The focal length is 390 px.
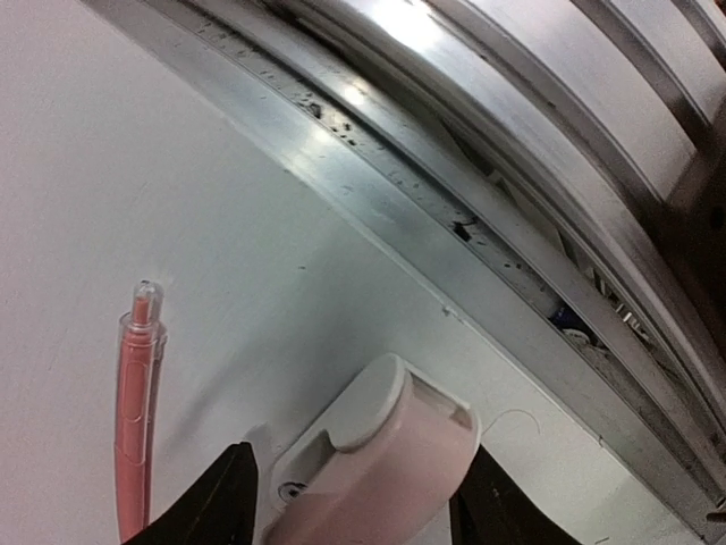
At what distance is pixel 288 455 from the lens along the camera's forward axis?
10.4cm

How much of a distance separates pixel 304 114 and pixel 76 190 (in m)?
0.073

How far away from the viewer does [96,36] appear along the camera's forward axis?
8.5 centimetres

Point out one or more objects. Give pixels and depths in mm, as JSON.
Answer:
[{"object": "pink pen", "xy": [138, 409], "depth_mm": 107}]

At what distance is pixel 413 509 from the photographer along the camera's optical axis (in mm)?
69

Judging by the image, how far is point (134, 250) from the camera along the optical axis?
0.097 metres

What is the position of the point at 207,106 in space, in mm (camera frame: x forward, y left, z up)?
(89, 37, 41)

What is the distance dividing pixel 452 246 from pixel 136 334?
9.4 cm

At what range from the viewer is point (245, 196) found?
9.3 centimetres

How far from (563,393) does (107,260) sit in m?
0.143

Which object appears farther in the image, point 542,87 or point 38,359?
point 38,359

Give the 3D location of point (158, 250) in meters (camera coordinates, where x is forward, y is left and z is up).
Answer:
(0.097, 0.053, 0.004)

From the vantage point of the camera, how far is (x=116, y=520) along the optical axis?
123 millimetres

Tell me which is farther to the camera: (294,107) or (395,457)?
(294,107)

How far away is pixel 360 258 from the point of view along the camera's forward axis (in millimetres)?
94

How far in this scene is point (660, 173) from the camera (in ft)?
0.238

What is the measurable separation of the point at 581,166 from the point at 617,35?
3.7 centimetres
